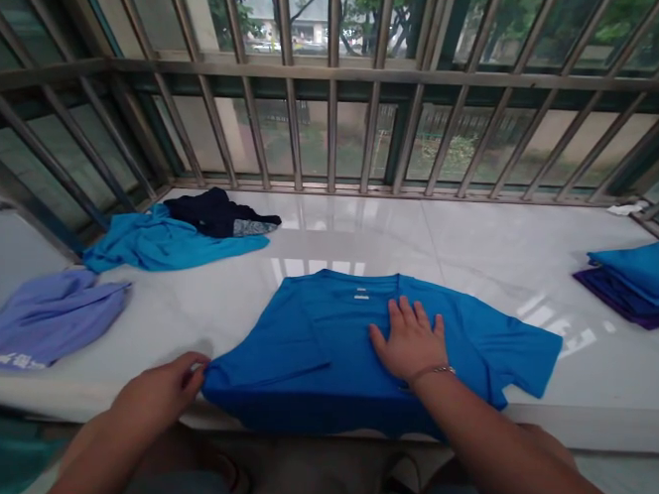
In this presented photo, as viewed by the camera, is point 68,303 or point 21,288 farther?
point 21,288

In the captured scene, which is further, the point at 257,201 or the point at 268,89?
the point at 257,201

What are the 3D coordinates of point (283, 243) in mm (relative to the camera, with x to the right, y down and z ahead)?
(-184, -26, 1260)

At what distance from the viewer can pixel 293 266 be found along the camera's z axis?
4.602 ft

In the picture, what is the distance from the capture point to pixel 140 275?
69.3 cm

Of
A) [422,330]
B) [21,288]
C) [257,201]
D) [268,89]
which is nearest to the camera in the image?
[422,330]

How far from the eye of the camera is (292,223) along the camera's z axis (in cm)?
112.9

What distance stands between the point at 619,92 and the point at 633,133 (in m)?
0.322

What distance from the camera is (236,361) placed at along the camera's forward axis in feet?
1.747

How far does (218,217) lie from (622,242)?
1.183 metres

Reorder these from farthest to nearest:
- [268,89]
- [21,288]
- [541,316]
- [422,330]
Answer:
[541,316] > [268,89] > [21,288] > [422,330]

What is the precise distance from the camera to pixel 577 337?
1168 mm

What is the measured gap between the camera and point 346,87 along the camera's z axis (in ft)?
2.217

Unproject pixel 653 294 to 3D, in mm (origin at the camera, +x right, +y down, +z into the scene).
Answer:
(621, 120, 571)

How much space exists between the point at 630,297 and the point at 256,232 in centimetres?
81.9

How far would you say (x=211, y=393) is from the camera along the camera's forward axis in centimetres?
51.2

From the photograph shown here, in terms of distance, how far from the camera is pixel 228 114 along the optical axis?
2026 mm

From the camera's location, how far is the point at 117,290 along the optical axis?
2.012 feet

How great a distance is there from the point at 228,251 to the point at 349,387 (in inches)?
17.76

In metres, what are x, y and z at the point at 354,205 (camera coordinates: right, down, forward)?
(0.086, -0.185, 1.018)

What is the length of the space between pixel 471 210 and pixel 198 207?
2.615 ft

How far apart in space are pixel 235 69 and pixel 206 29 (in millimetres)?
1552

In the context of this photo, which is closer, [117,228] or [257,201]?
[117,228]
